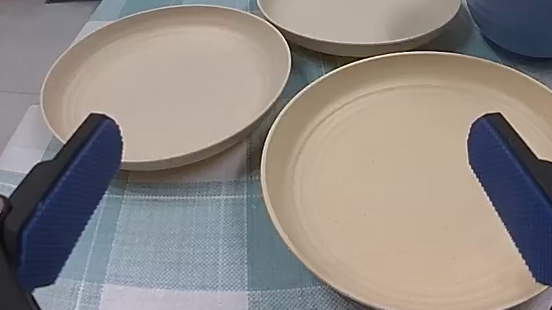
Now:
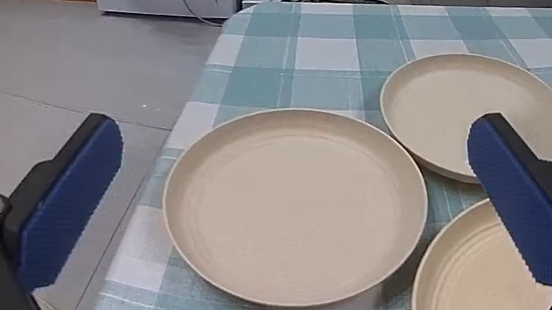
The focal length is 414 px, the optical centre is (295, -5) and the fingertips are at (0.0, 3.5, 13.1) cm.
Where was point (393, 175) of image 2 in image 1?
[261, 49]
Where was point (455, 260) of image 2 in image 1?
[321, 123]
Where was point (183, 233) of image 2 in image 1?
[61, 121]
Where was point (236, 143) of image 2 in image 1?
[115, 44]
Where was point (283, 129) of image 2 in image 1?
[160, 28]
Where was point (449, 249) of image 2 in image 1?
[312, 111]
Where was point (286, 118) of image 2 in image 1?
[161, 17]
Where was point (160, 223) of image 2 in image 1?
[41, 115]
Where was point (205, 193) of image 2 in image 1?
[86, 87]
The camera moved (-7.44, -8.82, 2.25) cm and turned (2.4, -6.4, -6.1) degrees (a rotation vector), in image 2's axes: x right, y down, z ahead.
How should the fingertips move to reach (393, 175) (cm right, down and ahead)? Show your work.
In image 1: (261, 49)
Lens distortion: too large to triangulate
Depth ≈ 31.1 cm
Right of the camera ≈ 8.1 cm
Down from the camera ≈ 14.8 cm
Offset = (right, down, depth) - fingertips = (8.1, 14.8, 31.1) - (0.0, 3.5, 13.1) = (8.1, 11.3, 18.0) cm
Would closing now pinch that exact spot? no
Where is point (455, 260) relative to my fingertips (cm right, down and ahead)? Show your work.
In image 1: (321, 123)
Lens distortion: too large to triangulate
Depth ≈ 23.0 cm
Right of the camera ≈ 11.2 cm
Down from the camera ≈ 18.5 cm
Offset = (right, down, depth) - fingertips = (11.2, 18.5, 23.0) - (0.0, 3.5, 13.1) = (11.2, 15.0, 9.9) cm
Would closing now pinch that exact spot? no
